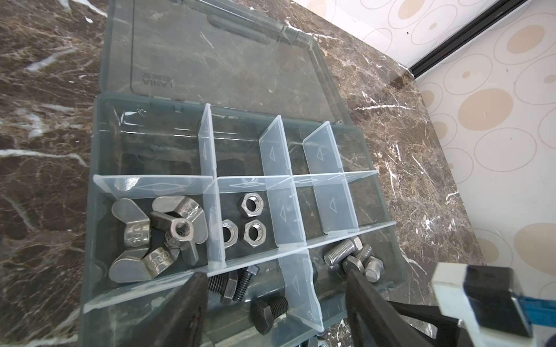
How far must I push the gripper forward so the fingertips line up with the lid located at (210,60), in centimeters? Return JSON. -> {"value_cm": 23.0}
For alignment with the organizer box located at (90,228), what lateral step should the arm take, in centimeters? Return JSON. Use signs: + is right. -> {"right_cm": -11.1}
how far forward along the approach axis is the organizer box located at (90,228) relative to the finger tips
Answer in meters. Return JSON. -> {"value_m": 0.031}
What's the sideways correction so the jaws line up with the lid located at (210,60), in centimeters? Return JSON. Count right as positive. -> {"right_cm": -8.2}
